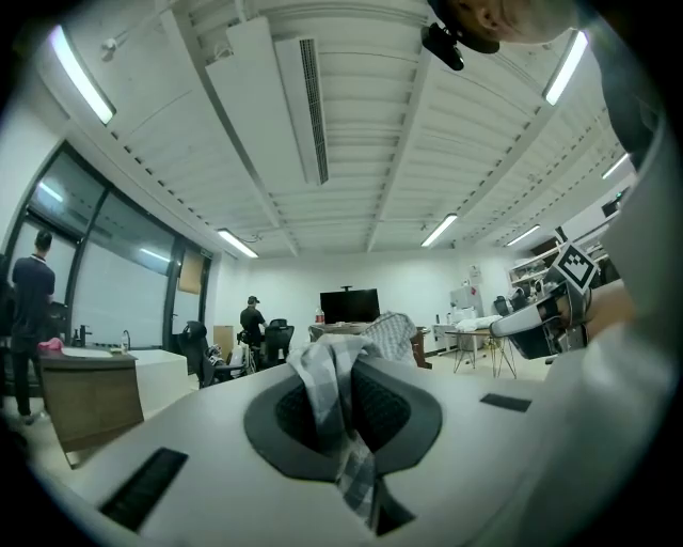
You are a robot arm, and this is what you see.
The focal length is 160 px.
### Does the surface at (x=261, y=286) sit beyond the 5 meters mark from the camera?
no

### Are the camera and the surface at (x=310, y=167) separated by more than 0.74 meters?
yes

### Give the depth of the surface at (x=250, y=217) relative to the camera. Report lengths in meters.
2.64 meters

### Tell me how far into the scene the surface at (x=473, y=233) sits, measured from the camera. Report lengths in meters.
3.86 meters

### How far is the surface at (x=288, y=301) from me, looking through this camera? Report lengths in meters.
3.75 meters

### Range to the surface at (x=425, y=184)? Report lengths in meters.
2.18 meters

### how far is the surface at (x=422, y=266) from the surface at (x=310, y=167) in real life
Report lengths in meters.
3.72 meters

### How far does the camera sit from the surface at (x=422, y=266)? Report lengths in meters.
4.05 meters

